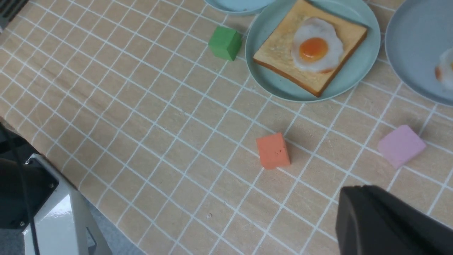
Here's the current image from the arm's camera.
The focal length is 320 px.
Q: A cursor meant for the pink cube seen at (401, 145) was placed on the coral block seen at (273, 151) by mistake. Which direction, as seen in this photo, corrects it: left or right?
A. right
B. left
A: A
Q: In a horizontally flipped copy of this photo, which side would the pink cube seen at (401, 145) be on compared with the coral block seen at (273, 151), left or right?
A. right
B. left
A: B
